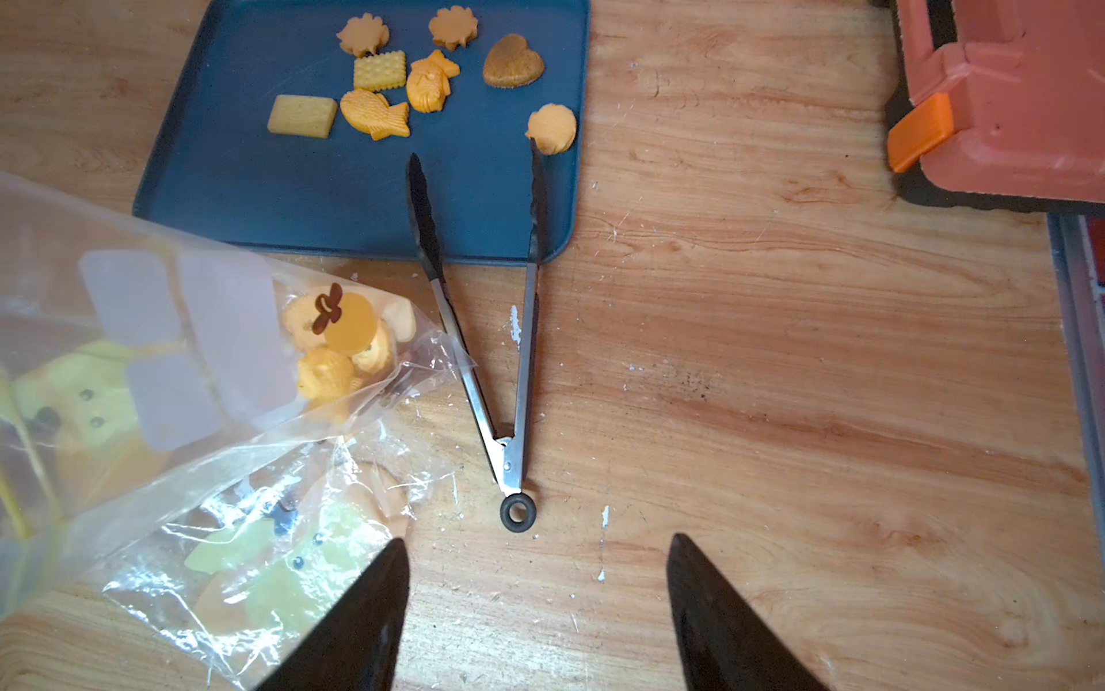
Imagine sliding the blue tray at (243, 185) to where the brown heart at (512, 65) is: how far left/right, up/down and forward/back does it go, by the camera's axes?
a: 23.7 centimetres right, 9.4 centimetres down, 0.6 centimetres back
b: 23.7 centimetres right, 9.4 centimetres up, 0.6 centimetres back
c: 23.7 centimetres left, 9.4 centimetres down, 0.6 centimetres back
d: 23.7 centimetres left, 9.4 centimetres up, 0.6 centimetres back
b
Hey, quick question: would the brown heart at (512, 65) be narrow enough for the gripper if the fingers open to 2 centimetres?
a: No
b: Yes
a
